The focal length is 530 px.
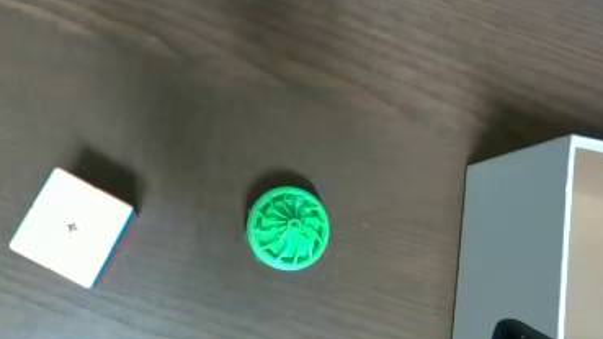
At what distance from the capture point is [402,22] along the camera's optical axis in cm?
40.9

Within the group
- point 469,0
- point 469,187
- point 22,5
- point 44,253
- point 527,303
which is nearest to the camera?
point 44,253

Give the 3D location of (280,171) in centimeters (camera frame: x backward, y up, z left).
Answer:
(-36.5, -0.1, 1.6)

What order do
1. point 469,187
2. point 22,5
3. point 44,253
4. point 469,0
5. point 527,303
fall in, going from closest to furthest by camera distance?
1. point 44,253
2. point 527,303
3. point 22,5
4. point 469,187
5. point 469,0

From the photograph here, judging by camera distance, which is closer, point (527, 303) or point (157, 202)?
point (527, 303)

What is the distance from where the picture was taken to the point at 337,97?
38.5 centimetres

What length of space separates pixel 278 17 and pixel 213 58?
58 mm

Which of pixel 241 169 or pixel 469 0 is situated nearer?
pixel 241 169

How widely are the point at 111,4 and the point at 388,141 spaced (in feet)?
0.712

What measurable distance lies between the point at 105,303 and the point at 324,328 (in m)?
0.142

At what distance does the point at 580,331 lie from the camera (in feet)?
1.313

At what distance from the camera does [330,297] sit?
1.180 ft

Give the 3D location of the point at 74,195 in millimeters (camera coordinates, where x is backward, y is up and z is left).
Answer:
(-278, -15, 125)

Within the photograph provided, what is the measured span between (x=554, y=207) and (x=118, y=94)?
0.887ft

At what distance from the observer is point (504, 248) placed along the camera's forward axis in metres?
0.344

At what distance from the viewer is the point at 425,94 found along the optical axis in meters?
0.403

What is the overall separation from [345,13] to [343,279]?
0.626ft

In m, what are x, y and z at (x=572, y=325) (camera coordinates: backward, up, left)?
(-0.399, -0.108, -0.186)

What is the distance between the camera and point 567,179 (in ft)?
1.003

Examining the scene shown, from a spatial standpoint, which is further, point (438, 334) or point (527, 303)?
point (438, 334)

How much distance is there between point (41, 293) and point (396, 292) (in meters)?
0.231

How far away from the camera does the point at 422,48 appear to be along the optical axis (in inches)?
16.12

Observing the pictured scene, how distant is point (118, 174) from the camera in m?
0.335
